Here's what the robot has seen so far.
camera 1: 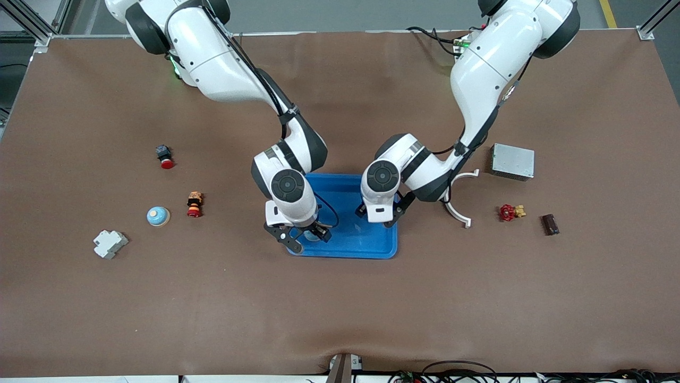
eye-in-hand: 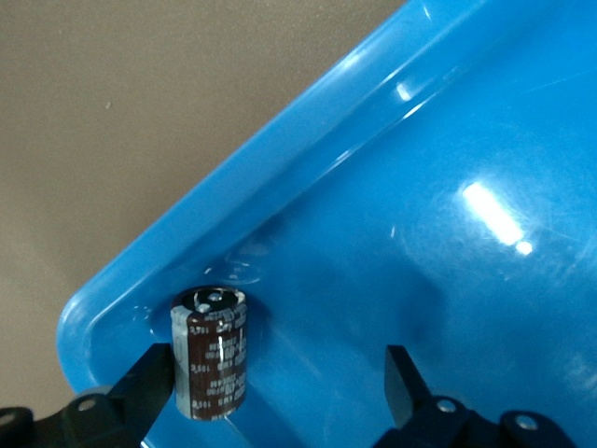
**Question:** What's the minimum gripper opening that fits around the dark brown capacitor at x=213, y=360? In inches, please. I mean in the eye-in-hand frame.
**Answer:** ~1.1 inches

